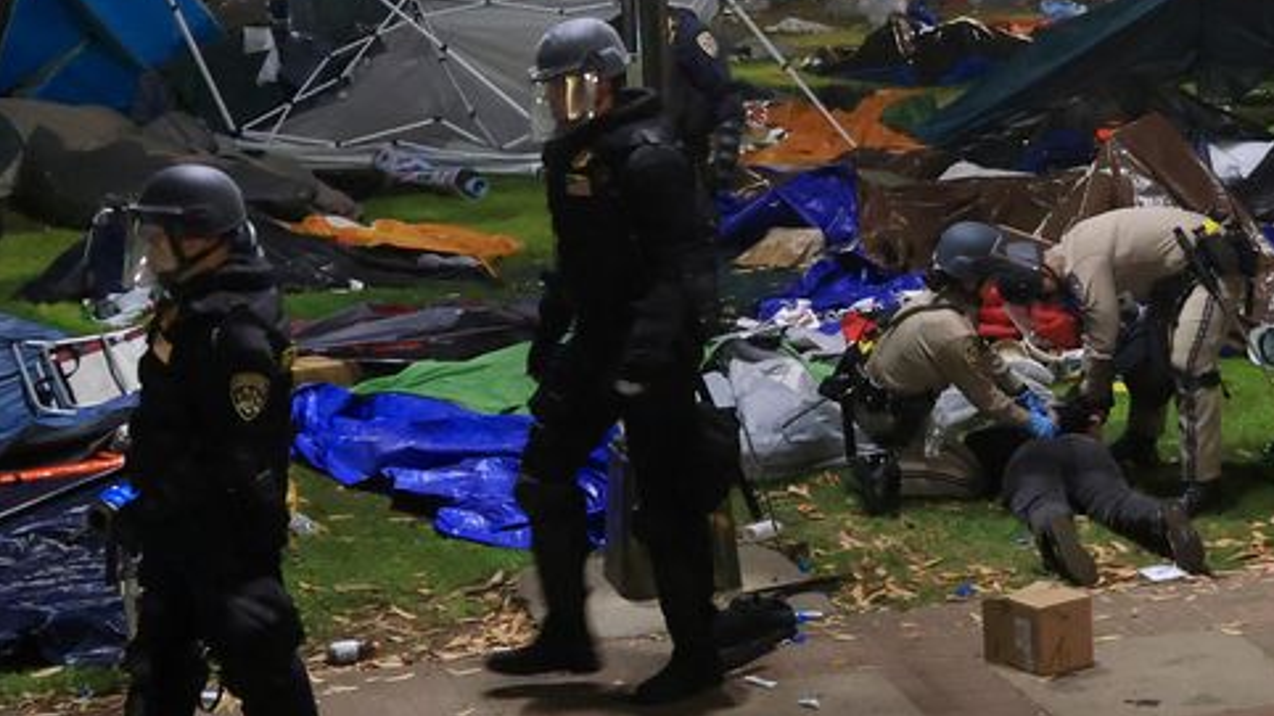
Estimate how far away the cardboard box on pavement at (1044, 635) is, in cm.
870.3
